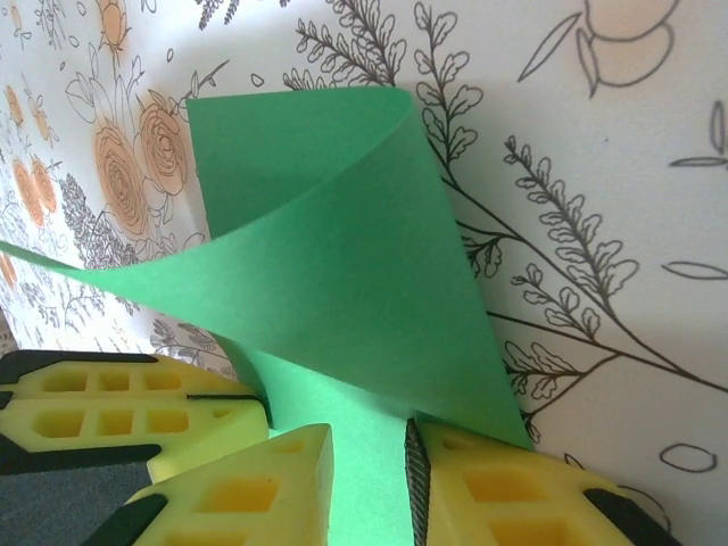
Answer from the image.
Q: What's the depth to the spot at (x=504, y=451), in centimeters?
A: The camera is 7.4cm from the spot at (x=504, y=451).
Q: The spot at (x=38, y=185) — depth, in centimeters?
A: Looks like 23.8cm.
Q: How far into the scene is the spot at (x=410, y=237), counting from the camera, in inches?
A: I'd estimate 2.5in.
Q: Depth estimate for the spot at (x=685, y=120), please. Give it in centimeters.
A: 4.8cm, roughly.
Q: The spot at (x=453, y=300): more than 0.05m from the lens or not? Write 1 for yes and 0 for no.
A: 1
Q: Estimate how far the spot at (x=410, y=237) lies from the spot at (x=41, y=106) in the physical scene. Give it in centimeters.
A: About 20.7cm.
